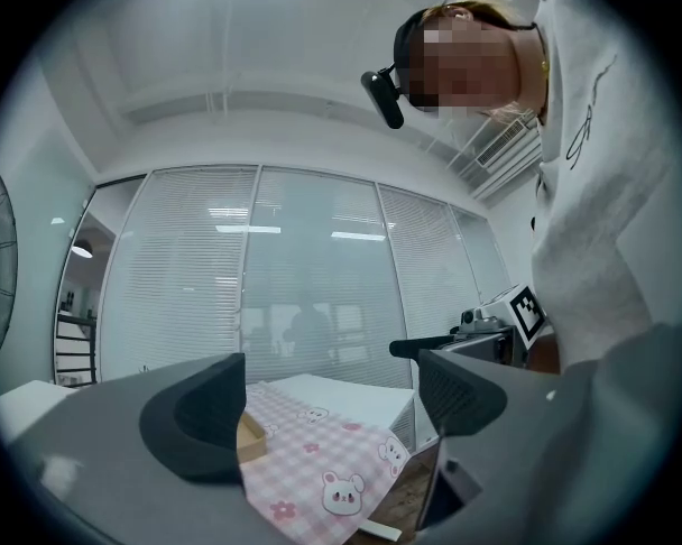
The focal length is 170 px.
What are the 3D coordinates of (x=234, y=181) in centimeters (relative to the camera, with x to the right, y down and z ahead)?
(-86.7, -75.2, 114.9)

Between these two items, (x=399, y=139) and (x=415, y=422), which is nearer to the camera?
(x=415, y=422)

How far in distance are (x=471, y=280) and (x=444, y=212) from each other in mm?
891

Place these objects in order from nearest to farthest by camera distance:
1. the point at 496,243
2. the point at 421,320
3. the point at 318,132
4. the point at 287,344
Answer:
the point at 287,344 < the point at 421,320 < the point at 318,132 < the point at 496,243

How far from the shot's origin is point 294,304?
0.989 meters

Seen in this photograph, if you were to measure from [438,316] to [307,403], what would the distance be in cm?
122.9

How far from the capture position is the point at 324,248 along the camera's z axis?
1.174 meters

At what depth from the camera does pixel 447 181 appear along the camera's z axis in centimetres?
217.8

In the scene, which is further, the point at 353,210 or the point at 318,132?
the point at 318,132

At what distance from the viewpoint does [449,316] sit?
1.330 metres

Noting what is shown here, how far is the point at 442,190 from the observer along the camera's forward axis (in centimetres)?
202.1

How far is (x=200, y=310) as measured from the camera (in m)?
0.806

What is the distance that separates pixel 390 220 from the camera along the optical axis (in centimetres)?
146.8

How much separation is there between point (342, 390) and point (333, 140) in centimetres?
226.3

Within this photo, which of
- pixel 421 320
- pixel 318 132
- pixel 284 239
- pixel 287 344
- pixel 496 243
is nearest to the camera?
pixel 287 344

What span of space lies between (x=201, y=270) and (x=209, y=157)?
1.119 m

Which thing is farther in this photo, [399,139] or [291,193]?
[399,139]

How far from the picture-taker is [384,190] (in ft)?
5.238

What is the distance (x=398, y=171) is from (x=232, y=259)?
2002 mm

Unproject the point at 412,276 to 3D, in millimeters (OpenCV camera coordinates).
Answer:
(588, 32, 1331)

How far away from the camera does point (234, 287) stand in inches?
35.87

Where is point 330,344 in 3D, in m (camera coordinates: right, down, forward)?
(-0.064, 0.439, 0.972)
